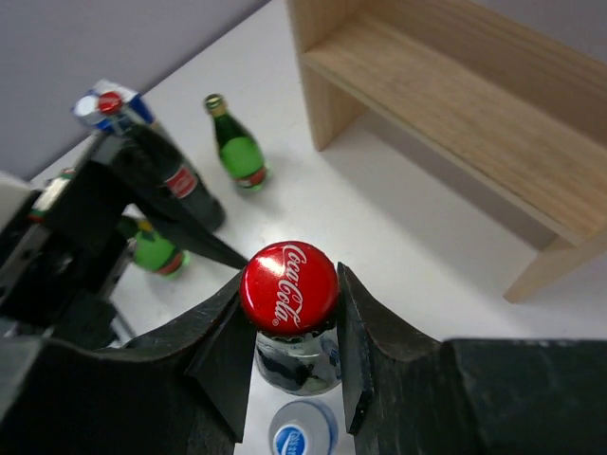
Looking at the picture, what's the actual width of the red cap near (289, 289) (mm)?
I'd estimate 28 millimeters.
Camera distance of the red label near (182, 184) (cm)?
About 49.3 centimeters from the camera.
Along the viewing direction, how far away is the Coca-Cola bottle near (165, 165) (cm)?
Close to 46.1 centimeters.
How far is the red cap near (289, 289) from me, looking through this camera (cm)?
Roughly 10.4 centimeters.
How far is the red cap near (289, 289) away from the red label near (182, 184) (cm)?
It comes to 42.8 centimeters.
